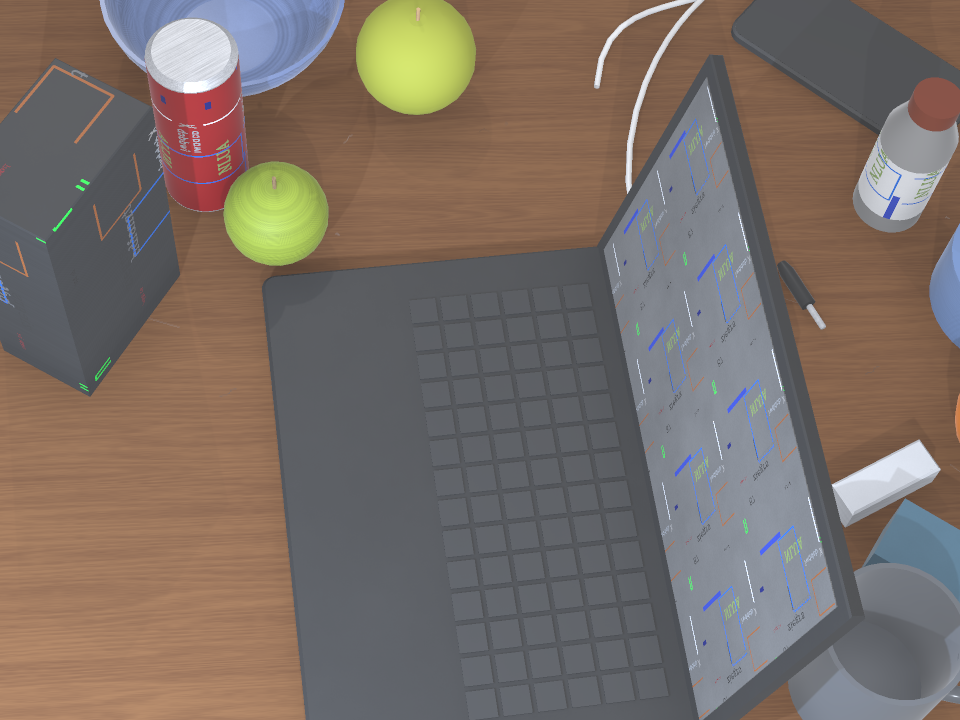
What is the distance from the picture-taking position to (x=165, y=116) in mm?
1039

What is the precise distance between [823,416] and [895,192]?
149 millimetres

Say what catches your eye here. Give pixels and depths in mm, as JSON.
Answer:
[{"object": "block", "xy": [884, 482], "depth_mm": 1046}, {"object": "plug", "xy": [799, 290], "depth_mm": 1117}]

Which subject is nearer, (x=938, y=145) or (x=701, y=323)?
(x=701, y=323)

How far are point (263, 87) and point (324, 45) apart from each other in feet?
0.158

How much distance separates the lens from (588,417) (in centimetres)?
106.3

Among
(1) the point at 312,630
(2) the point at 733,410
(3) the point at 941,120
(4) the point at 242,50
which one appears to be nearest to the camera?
(2) the point at 733,410

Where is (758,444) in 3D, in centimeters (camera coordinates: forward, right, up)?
(90.1, 14.0, -4.3)

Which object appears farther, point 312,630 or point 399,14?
point 399,14

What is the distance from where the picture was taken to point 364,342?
1077 mm

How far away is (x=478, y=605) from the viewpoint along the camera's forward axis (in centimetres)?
100.4

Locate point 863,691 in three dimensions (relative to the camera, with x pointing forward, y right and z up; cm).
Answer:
(91.8, 19.6, -17.0)

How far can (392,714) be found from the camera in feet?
3.192

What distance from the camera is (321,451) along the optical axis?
41.03 inches

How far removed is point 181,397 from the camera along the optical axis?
106.6 cm

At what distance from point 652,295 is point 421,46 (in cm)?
22.2

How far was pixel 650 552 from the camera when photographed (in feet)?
3.367

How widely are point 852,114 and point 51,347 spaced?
541mm
